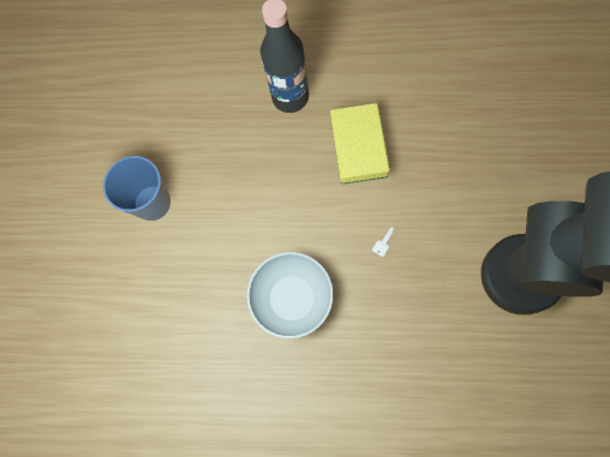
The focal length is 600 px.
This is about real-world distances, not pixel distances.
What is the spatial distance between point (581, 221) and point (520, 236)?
9.12 inches

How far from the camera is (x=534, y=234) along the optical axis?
67.4cm

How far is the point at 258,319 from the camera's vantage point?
0.83m

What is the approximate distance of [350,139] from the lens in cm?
89.2

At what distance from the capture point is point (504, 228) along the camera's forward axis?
0.88m

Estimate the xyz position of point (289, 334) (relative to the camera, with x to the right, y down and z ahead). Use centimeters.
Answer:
(-2.1, 14.6, 82.9)

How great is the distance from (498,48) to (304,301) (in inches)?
19.99

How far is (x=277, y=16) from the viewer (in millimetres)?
725

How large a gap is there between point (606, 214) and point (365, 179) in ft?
1.30

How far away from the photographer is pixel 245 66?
3.179 feet

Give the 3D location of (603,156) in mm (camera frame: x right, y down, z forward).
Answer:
(446, -108, 893)

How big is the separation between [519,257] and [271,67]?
40.9 cm

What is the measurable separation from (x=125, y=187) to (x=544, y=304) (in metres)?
0.62

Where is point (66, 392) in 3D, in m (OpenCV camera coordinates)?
(-0.342, 0.235, 0.856)

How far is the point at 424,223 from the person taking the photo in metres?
0.89

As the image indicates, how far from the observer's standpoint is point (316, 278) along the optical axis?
0.86 m

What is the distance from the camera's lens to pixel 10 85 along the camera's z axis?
988 mm
